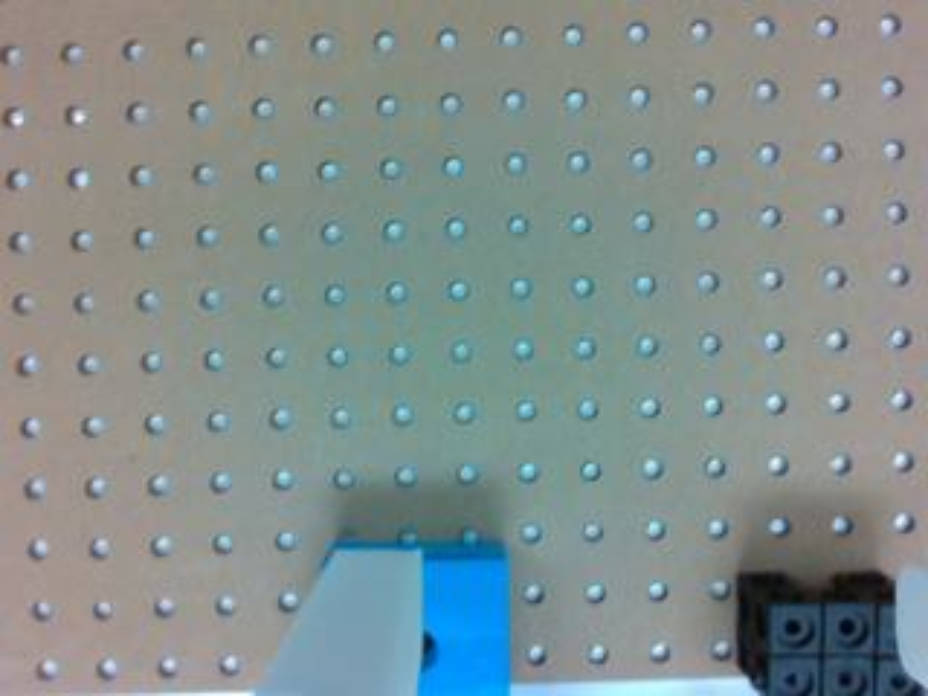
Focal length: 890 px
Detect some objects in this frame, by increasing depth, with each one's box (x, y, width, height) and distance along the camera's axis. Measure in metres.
1. black plastic block: [876, 606, 23, 52]; 0.322 m
2. black plastic block: [824, 603, 52, 55]; 0.326 m
3. black plastic block: [768, 603, 56, 55]; 0.326 m
4. blue plastic block: [328, 542, 182, 154]; 0.328 m

